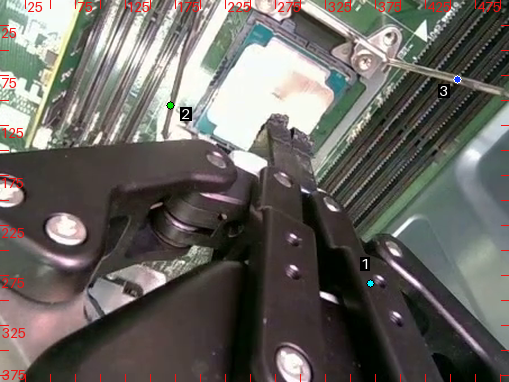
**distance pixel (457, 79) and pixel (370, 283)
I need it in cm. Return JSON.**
{"value_cm": 8.5}

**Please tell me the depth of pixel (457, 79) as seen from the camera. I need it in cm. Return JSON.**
{"value_cm": 14.3}

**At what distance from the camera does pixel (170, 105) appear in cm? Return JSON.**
{"value_cm": 19.1}

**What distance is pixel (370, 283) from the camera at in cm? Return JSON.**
{"value_cm": 9.2}

